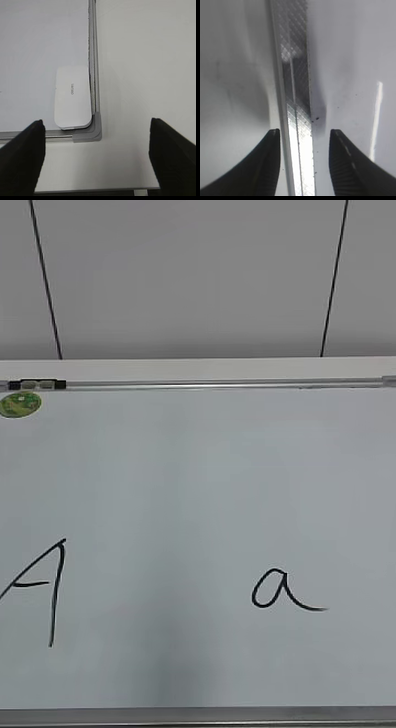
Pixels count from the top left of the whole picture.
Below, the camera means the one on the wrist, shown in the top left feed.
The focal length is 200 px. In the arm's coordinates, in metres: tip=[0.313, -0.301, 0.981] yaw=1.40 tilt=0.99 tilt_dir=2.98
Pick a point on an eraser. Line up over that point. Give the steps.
Eraser: at (72, 98)
Spot straight below the gripper: (95, 178)
Offset right in the image ~ -0.034 m
Offset up in the image ~ 0.113 m
Image right, in the arm's axes = (cos(yaw), sin(yaw)) = (cos(1.40), sin(1.40)) = (0.170, 0.985)
Image up, in the arm's axes = (-sin(yaw), cos(yaw)) = (-0.985, 0.170)
Move = offset right * image right + offset up * image up = -0.034 * (0.170, 0.985) + 0.113 * (-0.985, 0.170) = (-0.117, -0.014) m
Goal = tip + move = (0.313, -0.301) + (-0.117, -0.014) = (0.196, -0.315) m
Distance to move = sqrt((-0.117)**2 + (-0.014)**2) = 0.118 m
Lined up before moving (within 0.02 m)? 0.118 >= 0.02, so no
